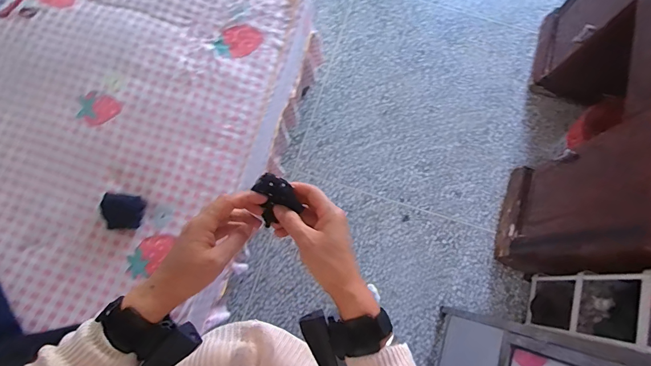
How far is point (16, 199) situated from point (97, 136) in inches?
10.03

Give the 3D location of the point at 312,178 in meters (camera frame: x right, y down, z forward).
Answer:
(-0.051, -0.017, 1.503)

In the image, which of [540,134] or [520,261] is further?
[540,134]

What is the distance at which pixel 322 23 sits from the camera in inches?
66.35

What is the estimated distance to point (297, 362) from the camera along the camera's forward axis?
463 millimetres

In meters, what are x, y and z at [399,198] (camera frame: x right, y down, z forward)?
(0.288, 0.061, 1.483)

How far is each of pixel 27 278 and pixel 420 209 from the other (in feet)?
4.047

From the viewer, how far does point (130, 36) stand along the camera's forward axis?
1099 millimetres

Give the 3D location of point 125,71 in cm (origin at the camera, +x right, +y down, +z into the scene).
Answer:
(-55.6, -31.0, 105.9)

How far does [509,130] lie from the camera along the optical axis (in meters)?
1.565

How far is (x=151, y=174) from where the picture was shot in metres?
0.988

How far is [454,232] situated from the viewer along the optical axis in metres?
1.459

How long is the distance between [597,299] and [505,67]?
0.999 metres

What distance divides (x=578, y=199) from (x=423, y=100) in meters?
0.695

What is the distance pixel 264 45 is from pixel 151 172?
0.466 metres

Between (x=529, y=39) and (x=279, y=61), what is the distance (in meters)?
1.211

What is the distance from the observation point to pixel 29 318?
0.912 meters

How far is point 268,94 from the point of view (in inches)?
41.65

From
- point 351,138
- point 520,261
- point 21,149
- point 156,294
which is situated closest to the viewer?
point 156,294

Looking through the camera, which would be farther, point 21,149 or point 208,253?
point 21,149

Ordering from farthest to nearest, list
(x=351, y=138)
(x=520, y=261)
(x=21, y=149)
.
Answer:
(x=351, y=138)
(x=520, y=261)
(x=21, y=149)

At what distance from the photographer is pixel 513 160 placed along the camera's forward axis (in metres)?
1.527

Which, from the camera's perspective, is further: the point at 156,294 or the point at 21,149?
the point at 21,149
